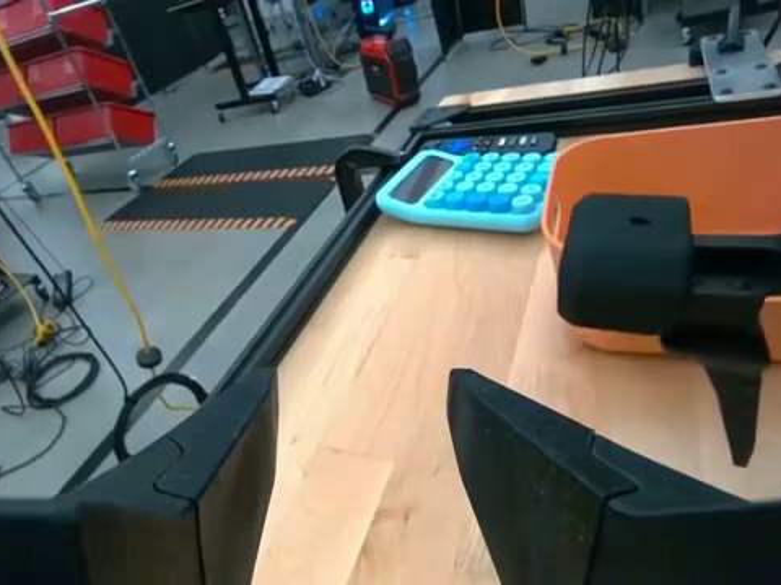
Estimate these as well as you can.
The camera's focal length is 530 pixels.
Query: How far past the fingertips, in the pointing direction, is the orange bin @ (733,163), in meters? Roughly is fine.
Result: The orange bin @ (733,163) is 0.24 meters ahead.
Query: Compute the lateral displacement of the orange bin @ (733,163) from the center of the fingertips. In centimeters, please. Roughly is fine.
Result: I'd say 24 centimeters right.
